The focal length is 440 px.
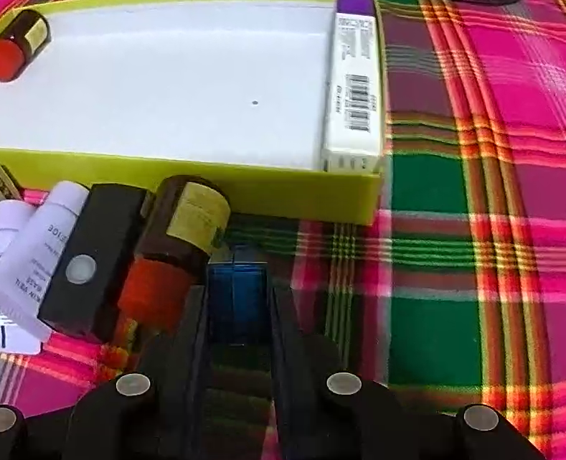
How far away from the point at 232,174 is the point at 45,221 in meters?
0.083

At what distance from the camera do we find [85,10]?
272mm

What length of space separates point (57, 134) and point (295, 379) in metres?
0.215

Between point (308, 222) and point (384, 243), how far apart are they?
3.4cm

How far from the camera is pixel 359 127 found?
0.171 m

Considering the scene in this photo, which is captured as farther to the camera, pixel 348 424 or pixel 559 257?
pixel 559 257

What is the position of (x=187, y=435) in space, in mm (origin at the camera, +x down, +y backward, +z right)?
(38, -74, -17)

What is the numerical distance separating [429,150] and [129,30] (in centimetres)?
22.4

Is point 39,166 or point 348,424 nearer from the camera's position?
point 348,424

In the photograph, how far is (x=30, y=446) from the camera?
0.065 metres

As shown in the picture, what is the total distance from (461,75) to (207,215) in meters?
0.183

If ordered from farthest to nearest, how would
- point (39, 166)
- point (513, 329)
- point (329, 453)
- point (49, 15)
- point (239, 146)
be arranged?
1. point (49, 15)
2. point (239, 146)
3. point (39, 166)
4. point (513, 329)
5. point (329, 453)

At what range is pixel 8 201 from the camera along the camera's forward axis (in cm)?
17.5

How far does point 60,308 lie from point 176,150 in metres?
0.102

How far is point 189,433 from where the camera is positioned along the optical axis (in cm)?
7.5

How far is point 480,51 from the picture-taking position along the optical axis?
26.0 cm

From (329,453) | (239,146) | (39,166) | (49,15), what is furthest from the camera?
(49,15)

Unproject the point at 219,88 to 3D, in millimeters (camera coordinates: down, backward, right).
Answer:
(-80, -241, -36)

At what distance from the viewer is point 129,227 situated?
0.170m

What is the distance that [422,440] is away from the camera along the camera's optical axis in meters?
0.072

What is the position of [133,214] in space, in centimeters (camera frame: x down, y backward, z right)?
(-0.5, -17.3, -6.0)

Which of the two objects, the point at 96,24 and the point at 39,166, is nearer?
the point at 39,166

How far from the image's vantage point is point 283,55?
256mm
